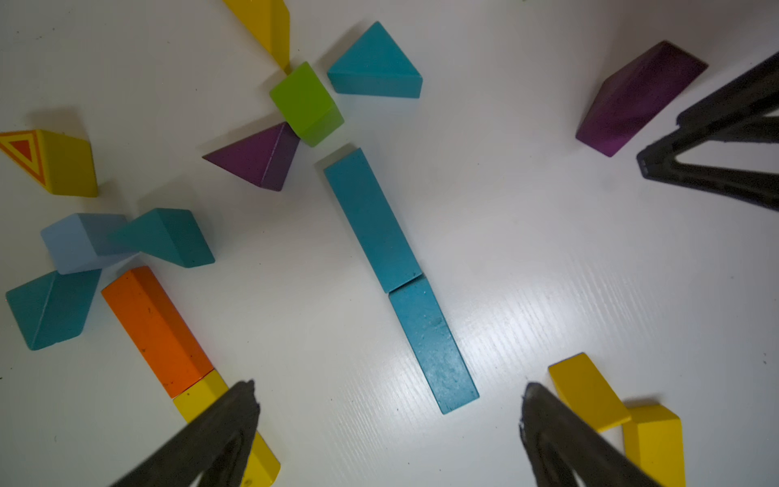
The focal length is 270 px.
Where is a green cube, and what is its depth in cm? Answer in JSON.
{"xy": [301, 97], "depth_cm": 16.2}
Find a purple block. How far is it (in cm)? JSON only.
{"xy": [639, 90], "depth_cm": 14.8}
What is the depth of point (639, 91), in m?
0.15
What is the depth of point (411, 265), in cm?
18.6
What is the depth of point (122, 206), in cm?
20.3
